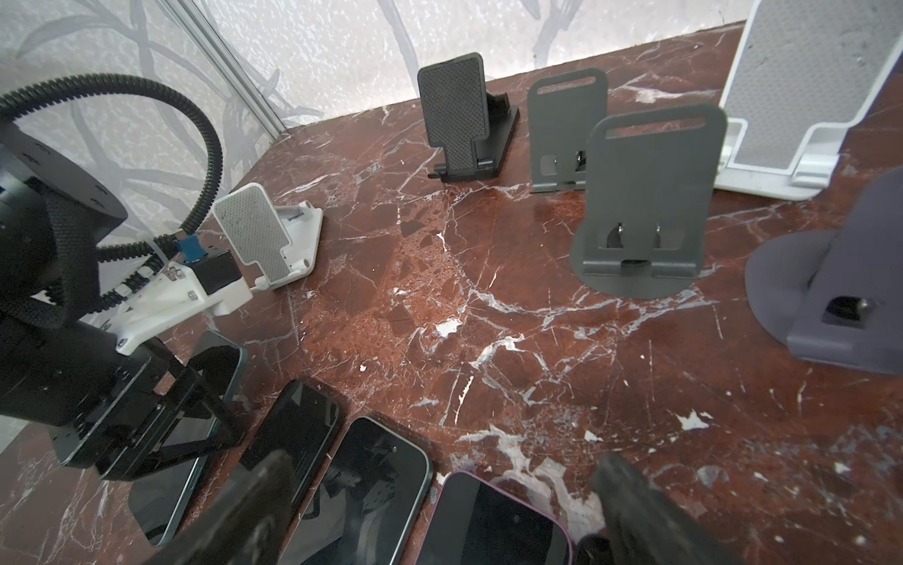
1. Work out how far the black stand located at [468, 116] is from the camera's viewpoint. Roughly is fine. Tell me briefly.
Roughly 306 millimeters.
2. gap between jaw tips and the phone located at [355, 522]? Roughly is fine. Tell me briefly.
Estimated at 138 millimeters.
3. Does aligning the hand with the black stand located at [468, 116] involve moving right? Answer yes or no.
yes
